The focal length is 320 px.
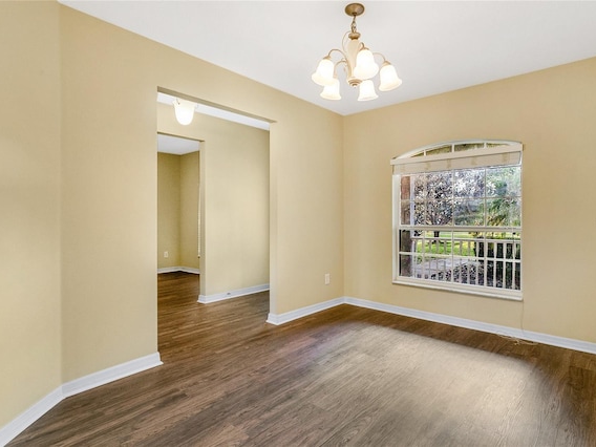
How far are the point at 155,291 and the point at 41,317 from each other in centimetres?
80

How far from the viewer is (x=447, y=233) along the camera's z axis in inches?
153

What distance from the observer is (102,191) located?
2.37m

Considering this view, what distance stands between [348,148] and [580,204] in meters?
2.64

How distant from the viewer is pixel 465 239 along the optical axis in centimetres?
376

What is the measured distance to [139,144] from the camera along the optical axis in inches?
101

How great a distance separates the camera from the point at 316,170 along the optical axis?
425 centimetres

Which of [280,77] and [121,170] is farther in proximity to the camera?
[280,77]

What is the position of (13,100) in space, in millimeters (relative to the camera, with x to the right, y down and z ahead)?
(-1603, -694, 1826)

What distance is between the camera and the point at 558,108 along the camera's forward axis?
307 cm

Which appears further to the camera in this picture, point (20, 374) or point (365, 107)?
point (365, 107)

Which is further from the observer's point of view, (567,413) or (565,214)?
(565,214)

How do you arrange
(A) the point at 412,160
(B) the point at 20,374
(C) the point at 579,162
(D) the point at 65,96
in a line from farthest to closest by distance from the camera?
(A) the point at 412,160, (C) the point at 579,162, (D) the point at 65,96, (B) the point at 20,374

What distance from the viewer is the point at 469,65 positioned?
308cm

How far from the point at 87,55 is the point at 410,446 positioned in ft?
10.6

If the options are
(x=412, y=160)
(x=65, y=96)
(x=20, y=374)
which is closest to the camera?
(x=20, y=374)

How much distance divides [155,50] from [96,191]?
126cm

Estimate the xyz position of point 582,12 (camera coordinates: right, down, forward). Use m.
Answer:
(1.97, -1.46, 2.24)

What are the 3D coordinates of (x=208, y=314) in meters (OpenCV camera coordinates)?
(-1.14, 1.16, 4.13)

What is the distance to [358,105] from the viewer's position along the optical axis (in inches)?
165

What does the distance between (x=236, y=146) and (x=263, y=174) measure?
26.9 inches

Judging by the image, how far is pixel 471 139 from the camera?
11.8 feet

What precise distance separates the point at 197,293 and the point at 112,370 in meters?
2.90
